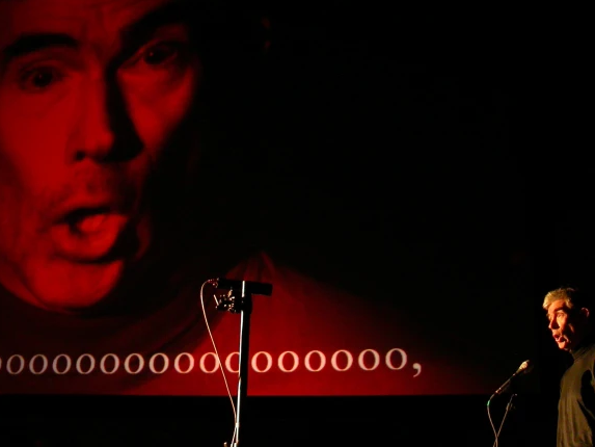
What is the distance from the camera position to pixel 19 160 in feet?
13.0

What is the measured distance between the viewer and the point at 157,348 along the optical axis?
372 centimetres

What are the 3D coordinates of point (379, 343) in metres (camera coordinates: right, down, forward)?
(0.37, 0.54, 3.59)

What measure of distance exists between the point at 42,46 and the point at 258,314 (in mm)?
1741

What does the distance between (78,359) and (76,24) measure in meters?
1.65

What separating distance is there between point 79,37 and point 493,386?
8.51 ft

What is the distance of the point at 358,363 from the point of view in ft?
11.8

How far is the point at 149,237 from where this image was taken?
3823 millimetres

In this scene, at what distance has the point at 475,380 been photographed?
11.4 ft

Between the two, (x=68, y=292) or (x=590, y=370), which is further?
(x=68, y=292)

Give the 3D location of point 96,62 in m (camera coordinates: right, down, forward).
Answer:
(-0.99, -0.79, 3.96)

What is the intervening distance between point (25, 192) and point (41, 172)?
0.42ft

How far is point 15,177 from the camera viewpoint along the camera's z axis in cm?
397

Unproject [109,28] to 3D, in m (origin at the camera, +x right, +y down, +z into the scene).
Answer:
(-0.93, -0.97, 3.99)

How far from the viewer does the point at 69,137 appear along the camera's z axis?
12.9 feet

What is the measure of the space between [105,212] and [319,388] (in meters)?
1.31

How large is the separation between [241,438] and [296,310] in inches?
41.0

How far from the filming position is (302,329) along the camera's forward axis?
12.0 feet

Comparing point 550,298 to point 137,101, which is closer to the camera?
point 550,298

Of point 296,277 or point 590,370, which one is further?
point 296,277

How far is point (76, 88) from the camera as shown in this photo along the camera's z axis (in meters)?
3.95
